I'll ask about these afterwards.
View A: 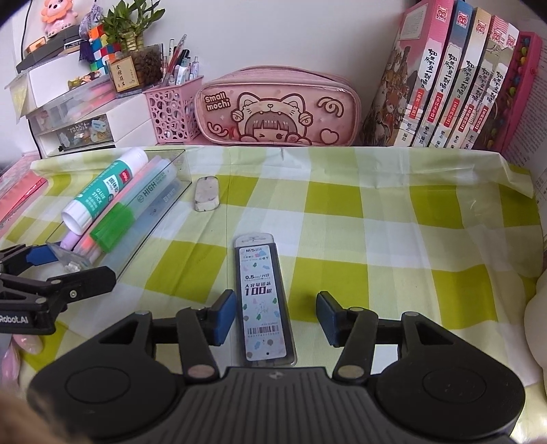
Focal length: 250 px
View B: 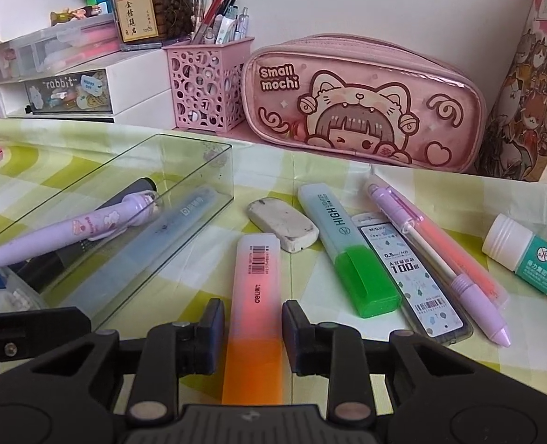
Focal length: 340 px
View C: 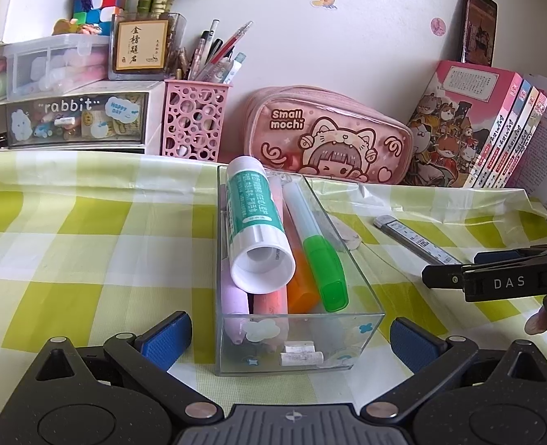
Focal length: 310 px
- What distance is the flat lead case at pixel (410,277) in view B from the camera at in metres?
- around 0.187 metres
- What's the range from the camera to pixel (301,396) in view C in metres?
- around 0.130 metres
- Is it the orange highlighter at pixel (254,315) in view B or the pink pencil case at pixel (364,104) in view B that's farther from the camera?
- the pink pencil case
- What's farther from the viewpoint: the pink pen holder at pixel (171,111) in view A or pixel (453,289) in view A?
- the pink pen holder at pixel (171,111) in view A
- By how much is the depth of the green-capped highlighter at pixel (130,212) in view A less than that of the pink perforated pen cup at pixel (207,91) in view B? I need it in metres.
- 0.158 metres
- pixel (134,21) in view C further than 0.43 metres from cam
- nope
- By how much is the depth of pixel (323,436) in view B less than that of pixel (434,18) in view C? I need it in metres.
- 0.314 metres
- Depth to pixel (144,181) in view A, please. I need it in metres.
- around 0.216 metres
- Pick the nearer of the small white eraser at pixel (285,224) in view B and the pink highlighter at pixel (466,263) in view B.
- the pink highlighter
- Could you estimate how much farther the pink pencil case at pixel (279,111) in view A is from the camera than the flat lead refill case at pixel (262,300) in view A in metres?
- around 0.138 metres
